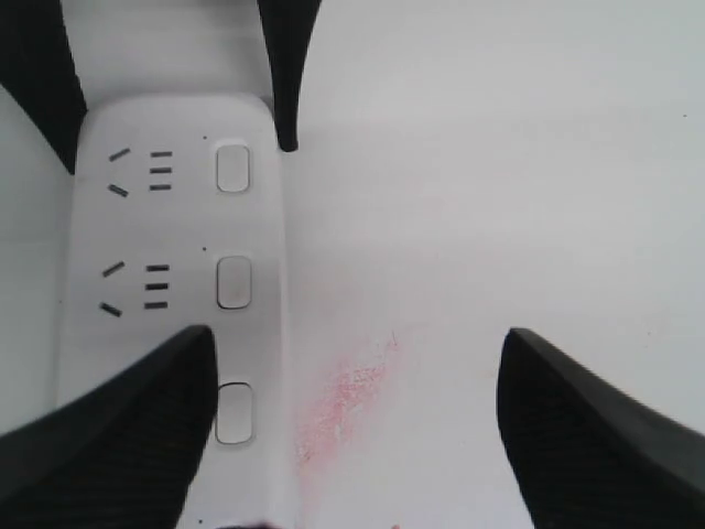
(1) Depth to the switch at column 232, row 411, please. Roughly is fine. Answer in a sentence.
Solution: The switch at column 232, row 411 sits about 0.17 m away.
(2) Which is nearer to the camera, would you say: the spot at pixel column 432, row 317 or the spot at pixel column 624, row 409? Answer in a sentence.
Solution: It looks like the spot at pixel column 624, row 409 is nearer.
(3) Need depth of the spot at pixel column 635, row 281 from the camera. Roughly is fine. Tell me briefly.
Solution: About 0.22 m.
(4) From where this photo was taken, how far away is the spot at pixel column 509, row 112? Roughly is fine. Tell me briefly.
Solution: Looks like 0.24 m.
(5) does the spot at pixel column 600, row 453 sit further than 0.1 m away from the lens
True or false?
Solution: false
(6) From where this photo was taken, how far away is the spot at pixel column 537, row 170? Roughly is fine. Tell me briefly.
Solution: Depth: 0.23 m.
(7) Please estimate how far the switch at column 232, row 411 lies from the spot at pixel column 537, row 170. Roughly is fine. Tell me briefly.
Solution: About 0.16 m, straight-line.
